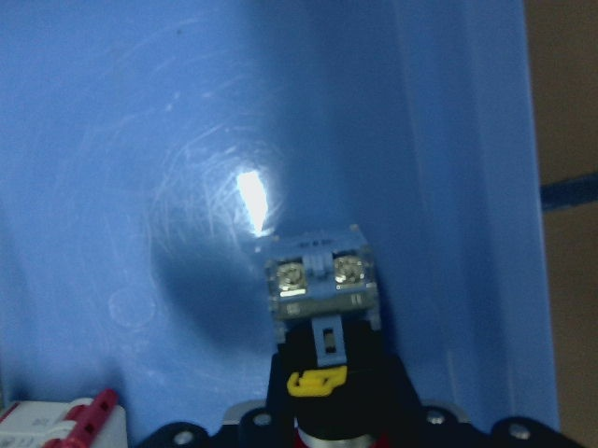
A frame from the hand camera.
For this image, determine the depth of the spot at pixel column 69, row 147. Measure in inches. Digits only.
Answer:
6
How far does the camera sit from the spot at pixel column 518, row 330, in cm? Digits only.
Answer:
17
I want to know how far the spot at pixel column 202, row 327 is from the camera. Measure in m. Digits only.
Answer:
0.17
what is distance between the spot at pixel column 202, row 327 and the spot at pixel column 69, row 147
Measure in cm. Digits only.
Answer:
8
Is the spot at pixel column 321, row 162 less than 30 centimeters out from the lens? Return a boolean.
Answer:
True
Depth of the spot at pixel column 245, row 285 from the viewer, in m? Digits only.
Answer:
0.16
